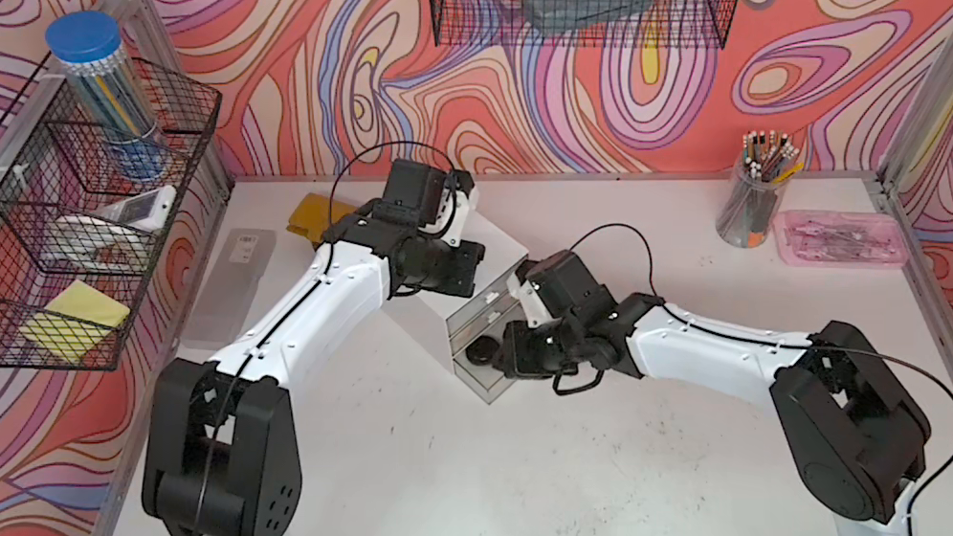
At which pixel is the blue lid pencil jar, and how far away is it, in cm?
(90, 47), 71.1 cm
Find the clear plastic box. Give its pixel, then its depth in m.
(247, 252), 1.090 m
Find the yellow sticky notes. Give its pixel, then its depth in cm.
(78, 319), 63.9 cm
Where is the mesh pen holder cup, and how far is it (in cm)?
(747, 210), 108.8 cm
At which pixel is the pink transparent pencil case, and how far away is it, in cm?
(810, 239), 113.2 cm
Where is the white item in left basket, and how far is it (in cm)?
(149, 211), 74.3 cm
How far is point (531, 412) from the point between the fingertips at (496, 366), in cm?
9.0
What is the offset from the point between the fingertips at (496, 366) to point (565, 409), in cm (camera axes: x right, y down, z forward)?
9.4, 6.4, 3.0
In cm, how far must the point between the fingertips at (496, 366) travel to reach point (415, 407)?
13.0
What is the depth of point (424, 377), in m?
0.987
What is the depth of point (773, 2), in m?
1.019
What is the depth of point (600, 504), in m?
0.874
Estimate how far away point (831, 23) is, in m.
1.050
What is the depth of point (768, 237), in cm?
114.0
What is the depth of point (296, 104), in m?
1.149
